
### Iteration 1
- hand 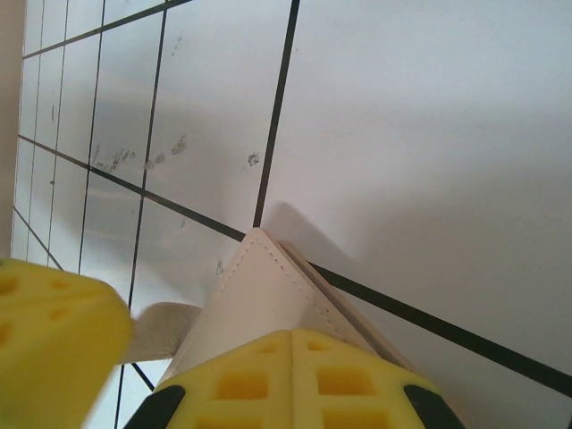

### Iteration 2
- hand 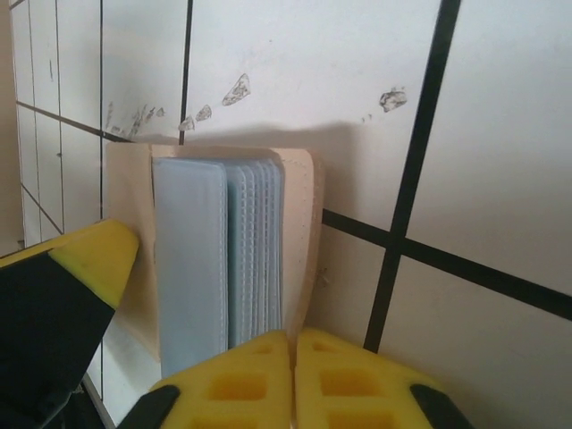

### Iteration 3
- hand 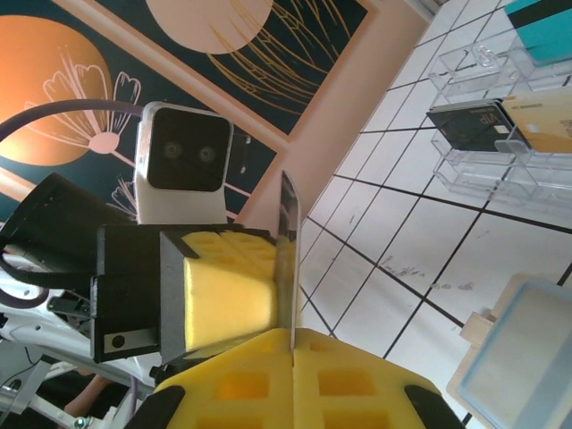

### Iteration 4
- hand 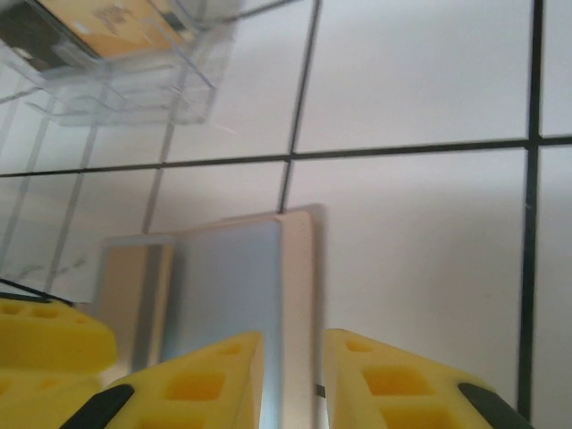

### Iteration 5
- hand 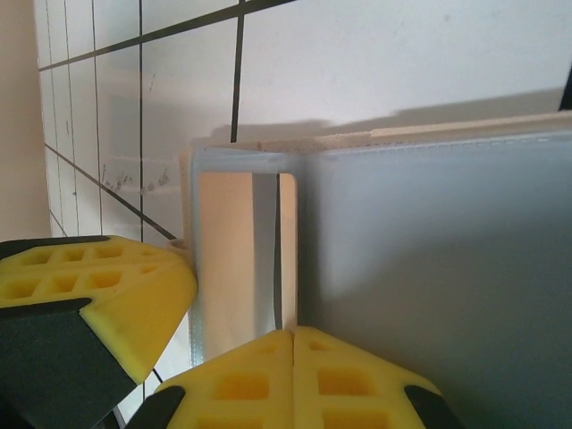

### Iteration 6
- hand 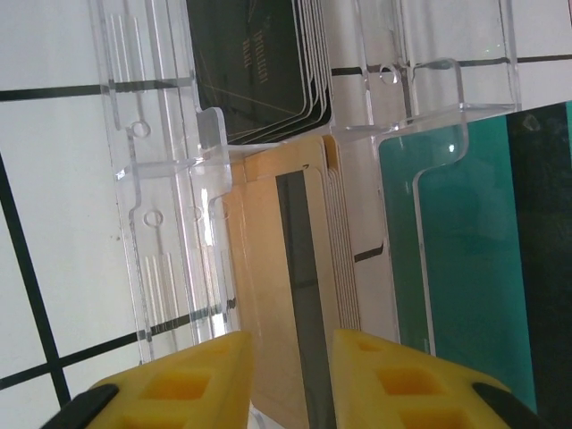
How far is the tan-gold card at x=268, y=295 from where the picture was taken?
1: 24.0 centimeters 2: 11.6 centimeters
2
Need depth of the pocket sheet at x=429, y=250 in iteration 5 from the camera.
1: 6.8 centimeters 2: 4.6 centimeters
1
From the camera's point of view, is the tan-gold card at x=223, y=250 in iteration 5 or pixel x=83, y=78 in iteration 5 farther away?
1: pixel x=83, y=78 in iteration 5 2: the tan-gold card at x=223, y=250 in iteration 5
1
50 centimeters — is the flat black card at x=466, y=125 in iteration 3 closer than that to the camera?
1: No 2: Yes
2
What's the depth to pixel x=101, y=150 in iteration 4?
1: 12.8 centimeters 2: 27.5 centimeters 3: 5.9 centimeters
2
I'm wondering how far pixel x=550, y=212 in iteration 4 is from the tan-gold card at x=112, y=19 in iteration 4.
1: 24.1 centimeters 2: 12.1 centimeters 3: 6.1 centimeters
1
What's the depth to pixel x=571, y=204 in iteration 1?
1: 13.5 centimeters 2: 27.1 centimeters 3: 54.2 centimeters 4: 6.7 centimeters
4
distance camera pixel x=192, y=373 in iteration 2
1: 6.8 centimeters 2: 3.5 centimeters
1
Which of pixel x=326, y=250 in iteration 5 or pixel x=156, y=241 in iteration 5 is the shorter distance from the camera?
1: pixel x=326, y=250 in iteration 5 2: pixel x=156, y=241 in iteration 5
1
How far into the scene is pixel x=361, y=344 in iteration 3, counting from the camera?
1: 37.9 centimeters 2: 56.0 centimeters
1
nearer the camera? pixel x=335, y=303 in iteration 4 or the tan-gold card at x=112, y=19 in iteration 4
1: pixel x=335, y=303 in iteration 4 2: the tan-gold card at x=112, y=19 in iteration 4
1
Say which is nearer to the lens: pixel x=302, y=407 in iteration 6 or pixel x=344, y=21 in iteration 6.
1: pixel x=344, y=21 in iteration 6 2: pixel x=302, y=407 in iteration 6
2
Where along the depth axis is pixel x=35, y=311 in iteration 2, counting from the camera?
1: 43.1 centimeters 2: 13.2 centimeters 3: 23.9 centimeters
2
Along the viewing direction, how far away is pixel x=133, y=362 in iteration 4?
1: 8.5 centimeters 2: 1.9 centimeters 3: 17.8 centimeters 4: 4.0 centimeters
3
